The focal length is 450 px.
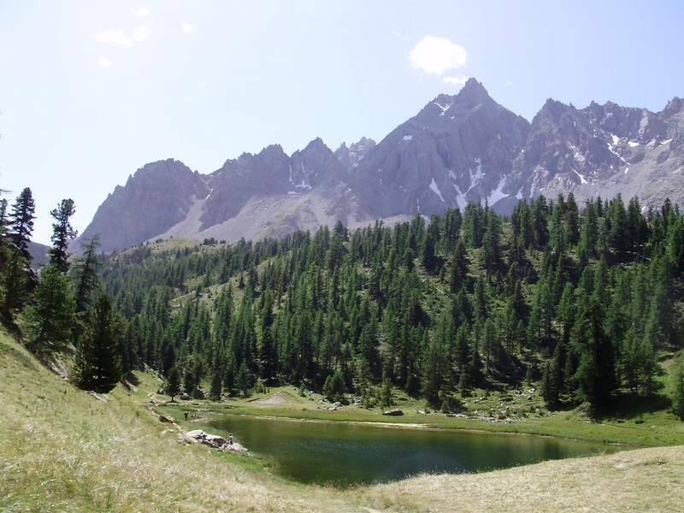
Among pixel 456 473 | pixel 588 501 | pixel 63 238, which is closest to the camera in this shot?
pixel 588 501

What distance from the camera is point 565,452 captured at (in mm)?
57406

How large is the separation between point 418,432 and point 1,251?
67.9 meters

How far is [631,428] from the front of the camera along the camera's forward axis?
7100cm

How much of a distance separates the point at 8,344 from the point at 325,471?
31.4 m

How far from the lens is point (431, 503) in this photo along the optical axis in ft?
98.8

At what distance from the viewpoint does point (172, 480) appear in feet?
63.1

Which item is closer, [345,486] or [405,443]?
[345,486]

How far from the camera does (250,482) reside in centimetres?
2923

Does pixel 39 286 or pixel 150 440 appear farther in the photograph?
pixel 39 286

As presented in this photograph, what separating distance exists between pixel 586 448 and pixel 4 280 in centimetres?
7672

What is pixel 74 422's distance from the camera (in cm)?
2688

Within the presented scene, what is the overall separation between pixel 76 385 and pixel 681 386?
274ft

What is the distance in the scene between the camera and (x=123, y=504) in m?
14.3

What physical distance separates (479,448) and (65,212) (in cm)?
7647

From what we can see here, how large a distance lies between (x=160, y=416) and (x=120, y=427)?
20.2 m

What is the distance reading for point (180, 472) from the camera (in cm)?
2200

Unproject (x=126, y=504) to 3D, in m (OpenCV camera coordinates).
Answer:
(-6.84, 7.90, 14.33)

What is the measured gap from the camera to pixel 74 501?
525 inches

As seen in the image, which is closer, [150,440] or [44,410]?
[44,410]

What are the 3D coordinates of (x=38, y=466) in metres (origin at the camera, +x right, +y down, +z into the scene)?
(-9.74, 6.74, 14.48)

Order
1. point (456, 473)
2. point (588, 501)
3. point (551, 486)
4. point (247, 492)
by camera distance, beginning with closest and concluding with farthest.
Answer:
1. point (247, 492)
2. point (588, 501)
3. point (551, 486)
4. point (456, 473)

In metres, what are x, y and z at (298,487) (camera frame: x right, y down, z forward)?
(-3.31, 17.72, 34.53)
